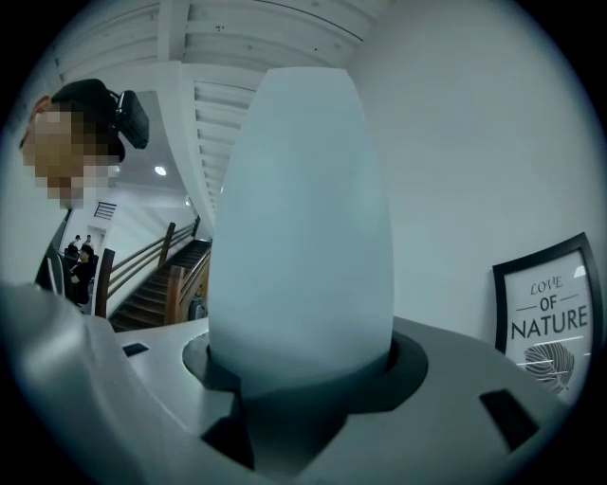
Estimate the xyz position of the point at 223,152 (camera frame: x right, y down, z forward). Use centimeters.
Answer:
(-97.6, -106.3, 144.4)

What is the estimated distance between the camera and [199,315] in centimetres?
263.2

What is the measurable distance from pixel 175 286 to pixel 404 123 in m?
2.676

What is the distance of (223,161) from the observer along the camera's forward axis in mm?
1565

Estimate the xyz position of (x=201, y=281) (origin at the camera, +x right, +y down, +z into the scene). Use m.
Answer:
(-2.703, 1.090, 3.240)

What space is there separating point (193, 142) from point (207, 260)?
3.062 meters

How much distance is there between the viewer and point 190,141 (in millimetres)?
1051

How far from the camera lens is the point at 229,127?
1152 millimetres

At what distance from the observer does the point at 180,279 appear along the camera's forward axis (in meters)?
1.657

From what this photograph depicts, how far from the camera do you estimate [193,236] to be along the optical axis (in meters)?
4.887

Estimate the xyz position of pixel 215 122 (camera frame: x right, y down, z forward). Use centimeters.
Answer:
(-89.7, -120.1, 107.3)

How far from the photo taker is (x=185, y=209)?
13.844 feet

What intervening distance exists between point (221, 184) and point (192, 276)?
182.1 cm

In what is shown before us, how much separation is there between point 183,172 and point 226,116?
0.873 metres

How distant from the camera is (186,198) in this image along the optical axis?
4.122m

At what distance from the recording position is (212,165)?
1.594 meters
